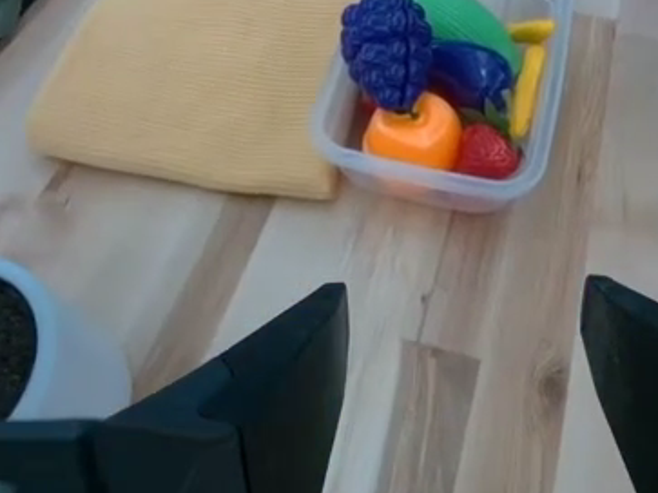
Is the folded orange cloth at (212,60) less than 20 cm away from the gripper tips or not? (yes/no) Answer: no
